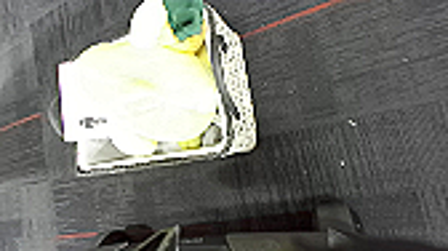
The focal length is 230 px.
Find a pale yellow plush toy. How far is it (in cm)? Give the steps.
Pixel: (145, 73)
Edge pixels: (84, 88), (208, 68)
Size in pixels = sqrt((208 - 84)^2 + (88 - 68)^2) = 126 px
True size ≈ 20.4 cm
Depth = focal length * true size / size in pixels = 230 * 20.4 / 126 = 37.2 cm
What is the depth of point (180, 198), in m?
0.631
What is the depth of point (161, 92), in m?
0.347
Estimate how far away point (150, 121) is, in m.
0.367
